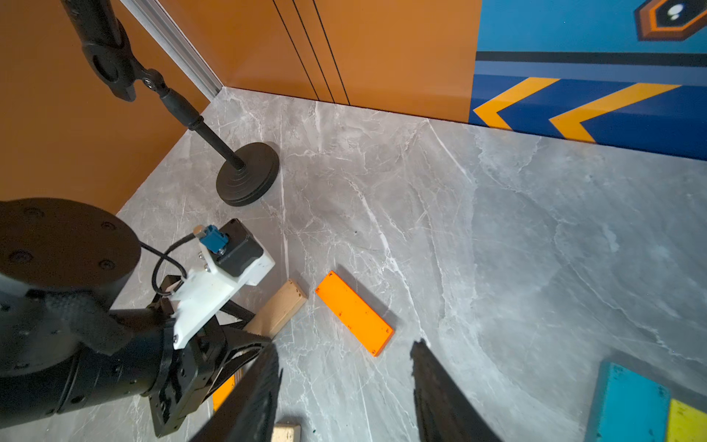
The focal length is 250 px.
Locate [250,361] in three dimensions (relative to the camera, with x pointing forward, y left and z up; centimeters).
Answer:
(27.3, 10.4, -14.9)

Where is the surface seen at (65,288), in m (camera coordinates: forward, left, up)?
(0.109, 0.123, -0.030)

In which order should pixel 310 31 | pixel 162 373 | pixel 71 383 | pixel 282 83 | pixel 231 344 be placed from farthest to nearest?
pixel 282 83, pixel 310 31, pixel 231 344, pixel 162 373, pixel 71 383

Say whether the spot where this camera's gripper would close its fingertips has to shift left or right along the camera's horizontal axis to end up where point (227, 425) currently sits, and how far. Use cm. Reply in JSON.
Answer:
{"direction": "left", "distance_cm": 3.0}

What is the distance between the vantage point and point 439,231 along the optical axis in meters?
0.274

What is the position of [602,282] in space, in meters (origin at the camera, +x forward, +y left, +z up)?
(0.209, -0.217, -0.053)

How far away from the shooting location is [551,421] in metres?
0.184

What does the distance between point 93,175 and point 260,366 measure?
628mm

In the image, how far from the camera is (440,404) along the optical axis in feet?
0.223

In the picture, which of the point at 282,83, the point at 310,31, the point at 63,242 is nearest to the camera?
the point at 63,242

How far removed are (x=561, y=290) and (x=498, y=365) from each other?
0.082 metres

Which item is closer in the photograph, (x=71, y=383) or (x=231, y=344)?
(x=71, y=383)

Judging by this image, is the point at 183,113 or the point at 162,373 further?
the point at 183,113

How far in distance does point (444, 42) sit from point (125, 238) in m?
0.338

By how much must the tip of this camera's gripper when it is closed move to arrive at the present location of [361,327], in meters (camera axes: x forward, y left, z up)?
(0.146, -0.015, -0.051)

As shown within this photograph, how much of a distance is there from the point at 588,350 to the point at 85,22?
0.498m

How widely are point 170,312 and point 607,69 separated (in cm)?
42.9

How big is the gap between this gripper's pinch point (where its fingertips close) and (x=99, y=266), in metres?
0.132

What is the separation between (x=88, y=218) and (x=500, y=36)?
362 millimetres

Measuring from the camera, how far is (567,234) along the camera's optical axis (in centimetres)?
23.3

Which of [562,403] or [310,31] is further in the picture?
[310,31]

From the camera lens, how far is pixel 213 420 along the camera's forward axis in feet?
0.205

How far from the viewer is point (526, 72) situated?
261 mm

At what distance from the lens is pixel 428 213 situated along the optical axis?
0.287 metres

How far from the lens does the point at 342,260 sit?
0.296 m

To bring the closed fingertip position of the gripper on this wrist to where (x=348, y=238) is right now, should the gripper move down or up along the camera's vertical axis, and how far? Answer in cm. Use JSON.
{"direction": "up", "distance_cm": 2.5}

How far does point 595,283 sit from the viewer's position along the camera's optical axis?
211 mm
